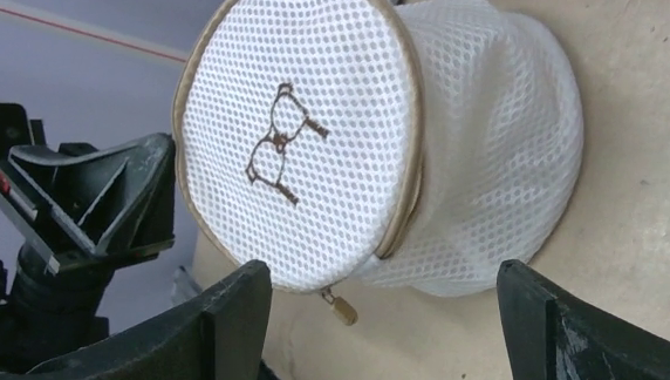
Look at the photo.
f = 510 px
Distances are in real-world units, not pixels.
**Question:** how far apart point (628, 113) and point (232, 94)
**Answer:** About 18.7 cm apart.

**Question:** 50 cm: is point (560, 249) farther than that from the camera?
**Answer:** no

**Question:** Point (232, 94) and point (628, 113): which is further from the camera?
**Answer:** My answer is point (232, 94).

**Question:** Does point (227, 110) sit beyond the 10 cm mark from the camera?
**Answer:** yes

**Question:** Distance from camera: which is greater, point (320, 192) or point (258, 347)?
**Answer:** Point (320, 192).

